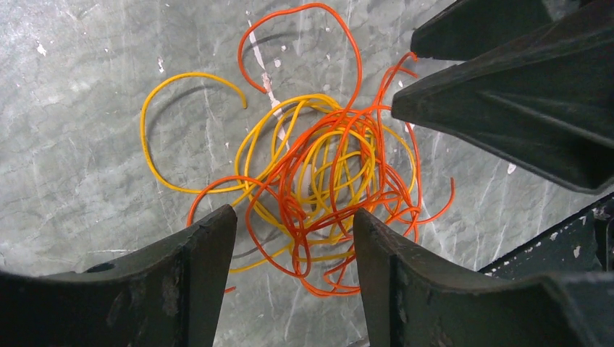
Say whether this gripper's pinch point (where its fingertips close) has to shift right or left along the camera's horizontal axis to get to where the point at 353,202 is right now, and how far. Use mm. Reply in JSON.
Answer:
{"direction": "right", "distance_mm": 36}

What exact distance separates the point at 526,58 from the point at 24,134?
0.647 feet

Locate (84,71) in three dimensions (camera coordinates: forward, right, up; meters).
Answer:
(0.141, -0.101, 0.047)

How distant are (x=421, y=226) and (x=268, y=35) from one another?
0.162 m

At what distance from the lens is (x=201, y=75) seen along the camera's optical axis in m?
0.156

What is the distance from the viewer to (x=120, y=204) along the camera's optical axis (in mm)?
155

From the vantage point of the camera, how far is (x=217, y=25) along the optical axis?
0.157 m

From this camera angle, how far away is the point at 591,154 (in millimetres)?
110

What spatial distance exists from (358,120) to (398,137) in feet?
0.128

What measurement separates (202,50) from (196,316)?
0.406 ft

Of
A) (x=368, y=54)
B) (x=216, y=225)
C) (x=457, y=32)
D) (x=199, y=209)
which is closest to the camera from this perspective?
(x=216, y=225)

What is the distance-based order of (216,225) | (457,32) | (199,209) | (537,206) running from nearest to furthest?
(216,225), (457,32), (199,209), (537,206)

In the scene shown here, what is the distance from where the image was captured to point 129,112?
0.149m

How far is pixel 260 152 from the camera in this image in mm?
174

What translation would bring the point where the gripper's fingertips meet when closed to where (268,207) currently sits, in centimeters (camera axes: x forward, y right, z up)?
(3.2, -1.6, -0.1)

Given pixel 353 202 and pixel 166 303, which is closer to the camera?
pixel 166 303

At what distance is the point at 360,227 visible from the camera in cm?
12.7

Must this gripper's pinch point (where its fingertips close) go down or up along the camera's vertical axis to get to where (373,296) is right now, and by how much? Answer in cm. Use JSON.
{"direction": "down", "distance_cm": 2.3}

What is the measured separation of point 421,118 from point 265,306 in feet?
0.464

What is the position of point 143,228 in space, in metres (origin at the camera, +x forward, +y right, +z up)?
(0.160, -0.084, -0.028)

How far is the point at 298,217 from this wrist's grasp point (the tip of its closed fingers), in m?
0.031

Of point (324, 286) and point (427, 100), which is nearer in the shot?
point (427, 100)

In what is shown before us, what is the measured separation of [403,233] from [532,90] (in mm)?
137

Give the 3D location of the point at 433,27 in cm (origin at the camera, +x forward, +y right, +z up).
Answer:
(14.9, 6.1, 7.2)

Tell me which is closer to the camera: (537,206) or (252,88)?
(252,88)

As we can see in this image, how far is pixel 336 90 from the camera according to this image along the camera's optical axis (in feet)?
0.607

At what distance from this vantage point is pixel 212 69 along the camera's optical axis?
0.523 feet
